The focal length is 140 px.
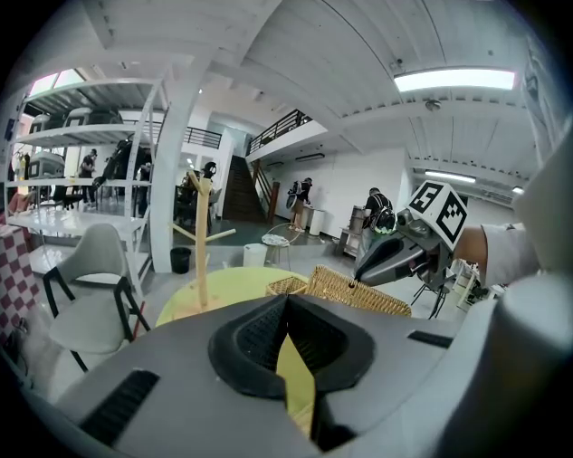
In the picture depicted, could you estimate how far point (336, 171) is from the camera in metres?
3.63

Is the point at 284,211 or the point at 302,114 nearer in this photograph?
the point at 302,114

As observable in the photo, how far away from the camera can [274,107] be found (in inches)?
233.00

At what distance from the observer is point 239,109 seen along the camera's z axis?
5.22 meters

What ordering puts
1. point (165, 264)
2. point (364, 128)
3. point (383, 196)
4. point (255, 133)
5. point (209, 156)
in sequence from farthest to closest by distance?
point (255, 133), point (209, 156), point (364, 128), point (383, 196), point (165, 264)

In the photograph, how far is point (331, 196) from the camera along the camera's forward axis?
3.78 metres

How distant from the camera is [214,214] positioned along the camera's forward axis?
131.11 inches

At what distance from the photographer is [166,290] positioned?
1.08 metres

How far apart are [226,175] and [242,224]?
50.92 inches

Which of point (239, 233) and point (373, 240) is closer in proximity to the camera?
point (373, 240)

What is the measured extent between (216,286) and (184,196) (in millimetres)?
2141

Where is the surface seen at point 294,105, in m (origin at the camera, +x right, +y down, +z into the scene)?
(0.137, -2.032, 1.769)

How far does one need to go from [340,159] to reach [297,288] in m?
4.04

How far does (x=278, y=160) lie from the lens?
17.919 ft

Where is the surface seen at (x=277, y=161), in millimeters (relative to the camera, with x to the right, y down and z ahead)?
(-395, -2956, 5576)

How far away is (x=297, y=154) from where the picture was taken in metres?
4.47

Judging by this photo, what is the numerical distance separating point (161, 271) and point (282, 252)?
5.934 ft

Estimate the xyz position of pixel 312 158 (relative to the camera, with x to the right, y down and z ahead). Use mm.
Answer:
(808, -2155, 3860)

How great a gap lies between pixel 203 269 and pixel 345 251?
3.67m

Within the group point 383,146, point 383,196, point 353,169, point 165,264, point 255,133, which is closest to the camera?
point 165,264

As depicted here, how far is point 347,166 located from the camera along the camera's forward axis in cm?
334.8

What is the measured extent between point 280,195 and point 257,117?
4530 mm

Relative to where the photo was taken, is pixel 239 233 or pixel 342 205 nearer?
pixel 239 233
